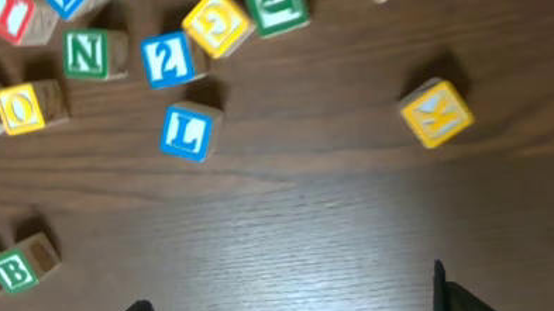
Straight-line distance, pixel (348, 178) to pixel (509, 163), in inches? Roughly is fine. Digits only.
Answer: 4
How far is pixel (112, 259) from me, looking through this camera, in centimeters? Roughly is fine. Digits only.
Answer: 36
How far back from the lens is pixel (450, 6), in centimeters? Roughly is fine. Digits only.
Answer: 28
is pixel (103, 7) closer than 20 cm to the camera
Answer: no
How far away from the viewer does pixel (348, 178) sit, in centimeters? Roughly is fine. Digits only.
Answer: 32
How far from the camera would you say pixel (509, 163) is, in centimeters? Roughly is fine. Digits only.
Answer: 30
